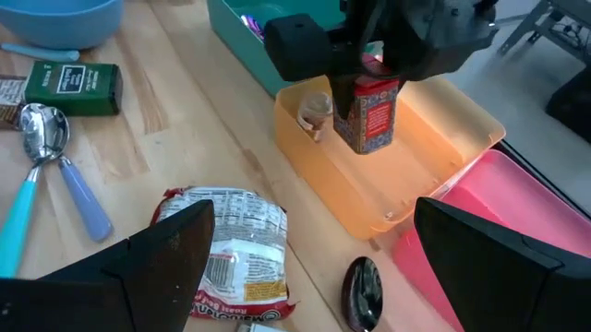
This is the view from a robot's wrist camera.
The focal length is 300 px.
[INFO] distance from fingertips to the red-lidded patterned tin @ <370, 112>: 200 mm
[INFO] fingertip-to-orange plastic bin @ <418, 188> lateral offset: right: 147 mm
[INFO] the orange plastic bin @ <418, 188> range from camera: 384 mm
